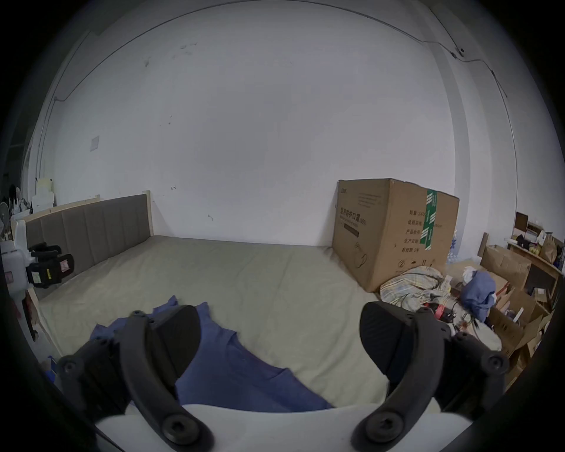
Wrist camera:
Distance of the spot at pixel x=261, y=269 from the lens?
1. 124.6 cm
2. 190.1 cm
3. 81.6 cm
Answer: 3
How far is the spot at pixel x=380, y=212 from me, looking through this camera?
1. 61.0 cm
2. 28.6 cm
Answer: 1
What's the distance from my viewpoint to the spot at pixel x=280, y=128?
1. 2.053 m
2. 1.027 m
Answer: 2
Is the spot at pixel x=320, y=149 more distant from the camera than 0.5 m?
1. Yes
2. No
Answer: 1
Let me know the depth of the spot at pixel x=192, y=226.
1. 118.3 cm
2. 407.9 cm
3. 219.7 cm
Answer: 1
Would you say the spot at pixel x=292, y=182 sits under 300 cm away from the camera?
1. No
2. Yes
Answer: 2
